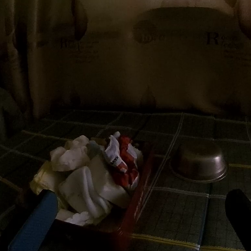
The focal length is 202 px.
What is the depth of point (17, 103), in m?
0.796
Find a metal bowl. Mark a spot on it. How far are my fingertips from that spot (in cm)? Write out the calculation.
Where the fingertips would meet: at (147, 186), depth ≈ 12.9 cm
Metal bowl: at (201, 165), depth ≈ 37.6 cm
Ahead = object depth − fingertip depth = 37.6 − 12.9 = 24.7 cm
Right of the fingertips ≈ 10.5 cm
Down from the fingertips ≈ 2.9 cm
Total distance = √(ahead² + right² + down²) = √(24.7² + 10.5² + 2.9²) = 27.0 cm
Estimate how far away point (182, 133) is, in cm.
55.8
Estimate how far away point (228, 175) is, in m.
0.375
